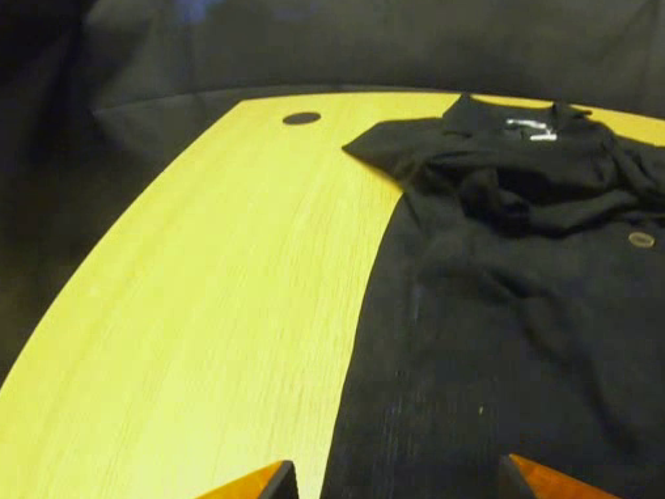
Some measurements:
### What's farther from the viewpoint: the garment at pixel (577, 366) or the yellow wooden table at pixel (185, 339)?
Probably the yellow wooden table.

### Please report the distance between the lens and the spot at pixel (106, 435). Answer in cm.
18.8 centimetres.

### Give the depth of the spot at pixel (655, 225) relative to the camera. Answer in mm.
Looks like 268 millimetres.

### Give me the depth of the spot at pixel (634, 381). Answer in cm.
That's 16.5 centimetres.

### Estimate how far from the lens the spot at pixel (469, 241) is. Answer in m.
Somewhere near 0.267 metres.

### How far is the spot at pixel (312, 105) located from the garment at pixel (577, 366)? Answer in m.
Straight line: 0.557 metres.

